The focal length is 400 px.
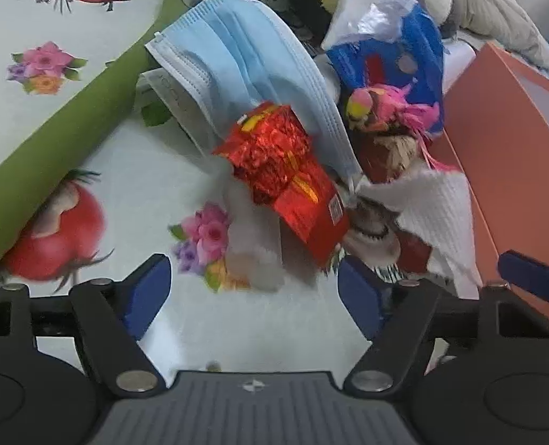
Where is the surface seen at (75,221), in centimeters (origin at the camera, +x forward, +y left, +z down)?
(19.9, 10.8, 0.2)

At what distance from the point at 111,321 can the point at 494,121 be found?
0.322 m

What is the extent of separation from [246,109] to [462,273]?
0.184m

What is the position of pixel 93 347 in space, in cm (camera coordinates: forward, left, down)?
(7.0, 3.5, 2.5)

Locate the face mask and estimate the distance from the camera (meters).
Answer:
[251,50], 0.232 meters

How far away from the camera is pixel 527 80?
13.23 inches

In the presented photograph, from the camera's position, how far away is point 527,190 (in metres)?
0.258

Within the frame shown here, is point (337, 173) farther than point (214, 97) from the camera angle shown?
Yes

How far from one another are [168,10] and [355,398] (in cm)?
31.5

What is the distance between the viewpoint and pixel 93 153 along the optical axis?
22.6 cm

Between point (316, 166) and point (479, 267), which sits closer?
point (316, 166)

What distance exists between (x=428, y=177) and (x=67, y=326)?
0.229 meters

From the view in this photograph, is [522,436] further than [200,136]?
No

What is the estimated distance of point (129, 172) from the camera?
0.758 ft

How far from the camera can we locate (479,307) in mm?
86

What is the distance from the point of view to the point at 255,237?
226mm

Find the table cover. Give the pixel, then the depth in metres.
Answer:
(6, 12), 0.244 metres

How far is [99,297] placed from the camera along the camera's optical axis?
9.0 cm

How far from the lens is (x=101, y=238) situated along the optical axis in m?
0.202
